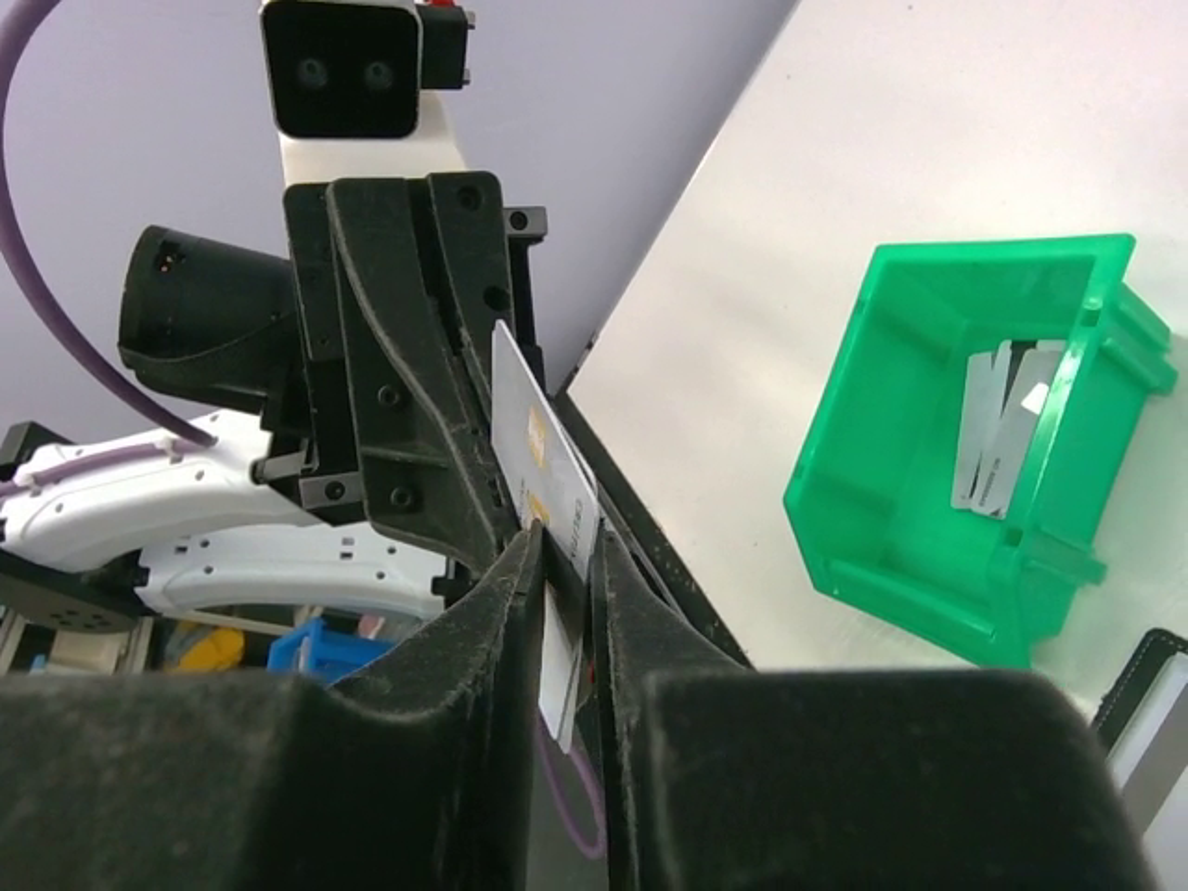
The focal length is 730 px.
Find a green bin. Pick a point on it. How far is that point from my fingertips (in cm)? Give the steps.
Where the fingertips would meet: at (569, 546), depth ≈ 14.9 cm
Green bin: at (860, 557), depth ≈ 39.7 cm
Ahead = object depth - fingertip depth = 39.7 - 14.9 = 24.8 cm
Right of the fingertips ≈ 14.9 cm
Down from the fingertips ≈ 3.9 cm
Straight-line distance = √(ahead² + right² + down²) = √(24.8² + 14.9² + 3.9²) = 29.2 cm
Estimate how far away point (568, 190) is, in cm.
70.8
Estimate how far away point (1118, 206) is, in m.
0.354
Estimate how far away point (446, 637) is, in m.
0.090
